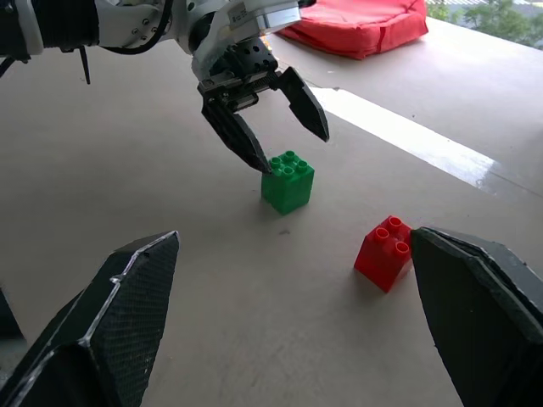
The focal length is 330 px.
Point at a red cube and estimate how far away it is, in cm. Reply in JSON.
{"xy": [386, 253], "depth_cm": 21.4}
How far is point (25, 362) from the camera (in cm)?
5.4
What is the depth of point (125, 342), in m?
0.067
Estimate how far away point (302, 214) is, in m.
0.276
